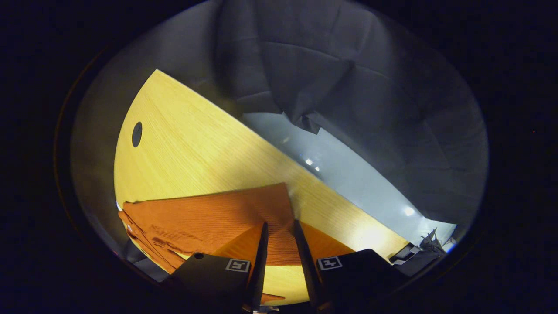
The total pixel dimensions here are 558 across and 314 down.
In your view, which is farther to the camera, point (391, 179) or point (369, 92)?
point (391, 179)

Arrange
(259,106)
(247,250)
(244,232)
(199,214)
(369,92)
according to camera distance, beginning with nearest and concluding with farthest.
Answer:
(247,250) → (244,232) → (199,214) → (369,92) → (259,106)

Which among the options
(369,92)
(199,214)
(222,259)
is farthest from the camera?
(369,92)

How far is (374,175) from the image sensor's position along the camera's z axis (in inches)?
31.79

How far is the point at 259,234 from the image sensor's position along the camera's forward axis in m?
0.111

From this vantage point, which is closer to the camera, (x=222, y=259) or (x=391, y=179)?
(x=222, y=259)

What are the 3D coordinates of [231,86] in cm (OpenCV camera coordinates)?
(-20.9, -36.1, 49.5)

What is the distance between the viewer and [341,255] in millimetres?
62

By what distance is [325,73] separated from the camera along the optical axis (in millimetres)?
370

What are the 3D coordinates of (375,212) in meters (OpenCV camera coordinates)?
(0.772, 0.476, 0.870)

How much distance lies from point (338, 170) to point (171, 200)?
0.890 metres

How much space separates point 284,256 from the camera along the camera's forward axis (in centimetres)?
13.2

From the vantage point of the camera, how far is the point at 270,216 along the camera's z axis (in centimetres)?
13.4

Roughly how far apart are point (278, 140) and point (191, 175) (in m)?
0.759

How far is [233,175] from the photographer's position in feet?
0.467

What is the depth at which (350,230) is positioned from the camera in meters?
0.130

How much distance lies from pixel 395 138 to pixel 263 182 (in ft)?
2.037

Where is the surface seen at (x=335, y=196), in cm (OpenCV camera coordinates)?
(5.7, 4.1, 13.1)

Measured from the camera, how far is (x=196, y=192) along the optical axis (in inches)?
5.86

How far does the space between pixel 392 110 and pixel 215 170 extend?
22.20 inches

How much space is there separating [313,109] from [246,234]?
67.6 centimetres

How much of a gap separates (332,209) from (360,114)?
53.4cm

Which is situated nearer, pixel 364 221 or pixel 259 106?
pixel 364 221
